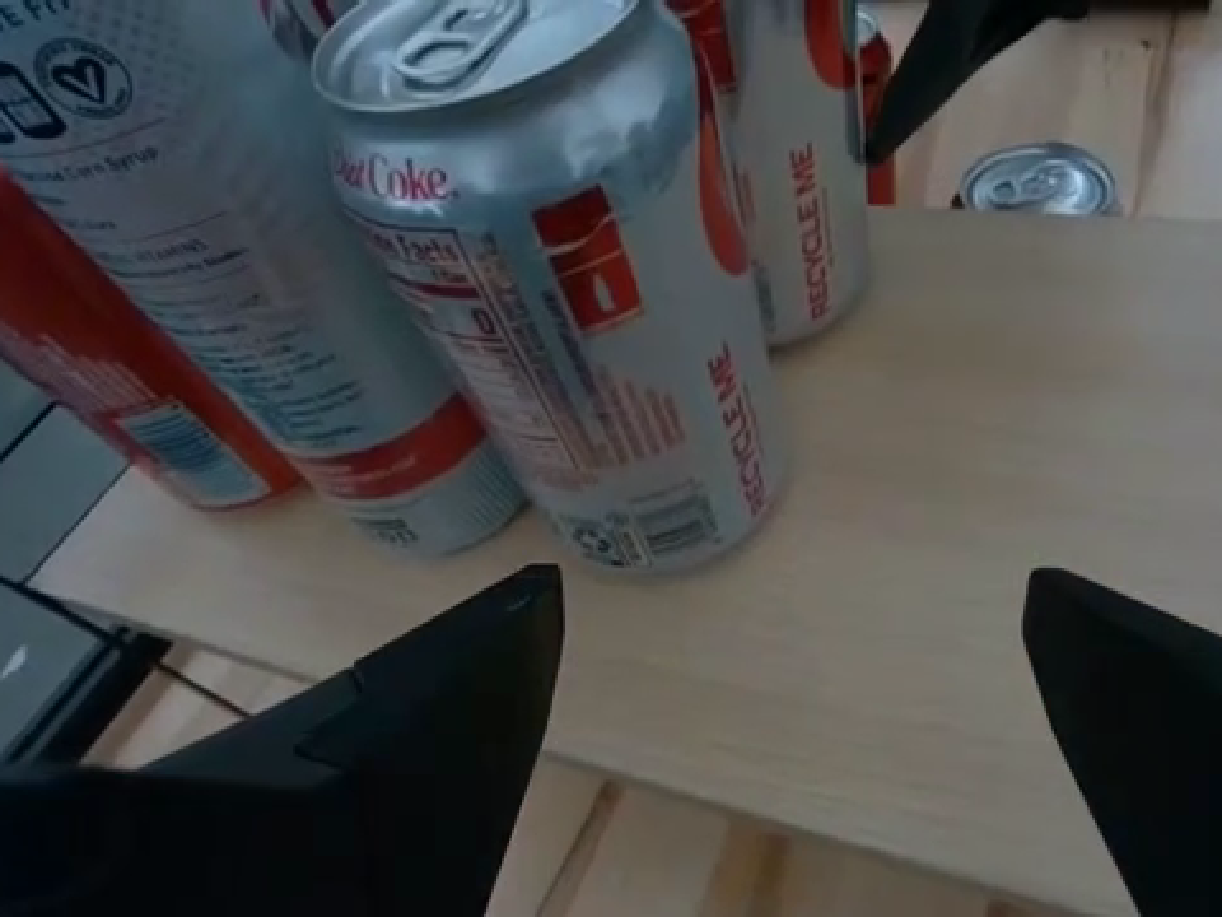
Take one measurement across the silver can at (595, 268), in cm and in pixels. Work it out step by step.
Actual span: about 5.7 cm
Edge pixels: (414, 308), (740, 237)
Span in the image = sqrt((740 - 414)^2 + (308 - 237)^2) = 334 px
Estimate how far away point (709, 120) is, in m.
0.133
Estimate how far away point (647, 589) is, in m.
0.205
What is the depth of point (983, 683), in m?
0.176
